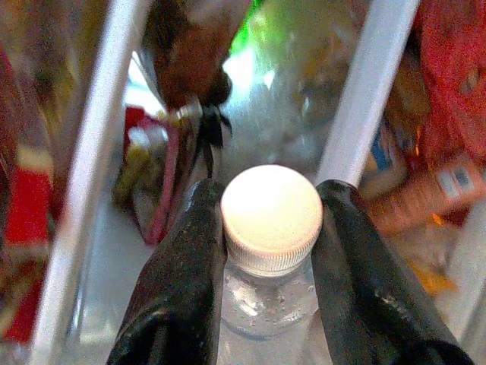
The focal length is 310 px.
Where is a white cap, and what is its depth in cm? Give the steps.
Pixel: (270, 204)
Endpoints: (265, 165), (282, 274)
Size in pixels = sqrt((282 - 265)^2 + (274 - 165)^2) = 110 px
Real size: about 3.1 cm
Depth = focal length * real size / size in pixels = 310 * 3.1 / 110 = 8.7 cm
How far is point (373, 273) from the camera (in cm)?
6.1
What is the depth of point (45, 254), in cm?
15.6
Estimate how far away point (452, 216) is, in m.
0.344
